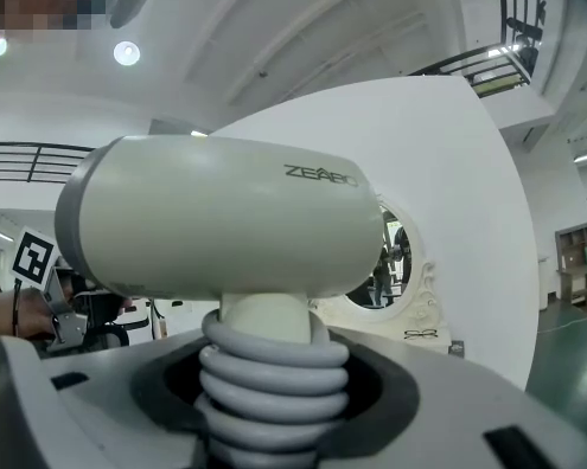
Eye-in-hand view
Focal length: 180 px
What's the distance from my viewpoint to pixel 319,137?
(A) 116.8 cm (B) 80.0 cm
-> (A) 116.8 cm
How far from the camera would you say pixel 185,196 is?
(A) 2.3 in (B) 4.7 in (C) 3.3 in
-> (A) 2.3 in
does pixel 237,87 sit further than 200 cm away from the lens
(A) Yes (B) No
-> (A) Yes
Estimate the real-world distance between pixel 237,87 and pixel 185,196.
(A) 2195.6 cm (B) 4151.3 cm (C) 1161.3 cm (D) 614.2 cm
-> (D) 614.2 cm
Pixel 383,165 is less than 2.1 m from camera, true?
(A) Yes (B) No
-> (A) Yes
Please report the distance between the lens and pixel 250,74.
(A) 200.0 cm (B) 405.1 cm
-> (B) 405.1 cm
